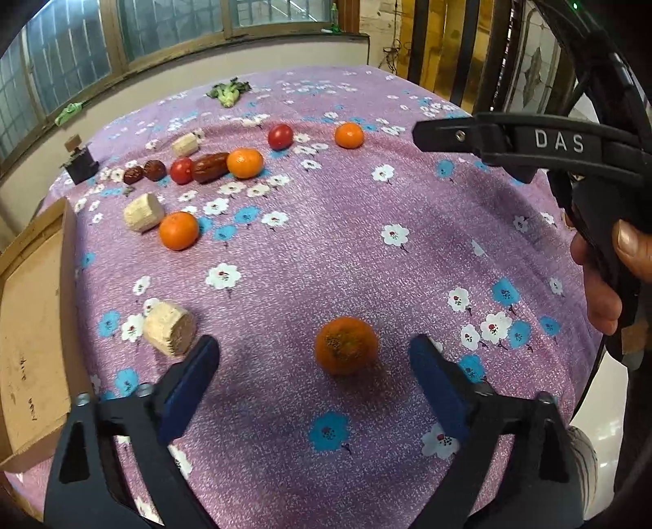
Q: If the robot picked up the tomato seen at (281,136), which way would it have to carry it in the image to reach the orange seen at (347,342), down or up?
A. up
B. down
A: B
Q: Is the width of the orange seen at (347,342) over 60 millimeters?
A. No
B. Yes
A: A
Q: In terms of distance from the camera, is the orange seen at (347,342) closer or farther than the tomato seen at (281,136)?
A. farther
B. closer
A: B
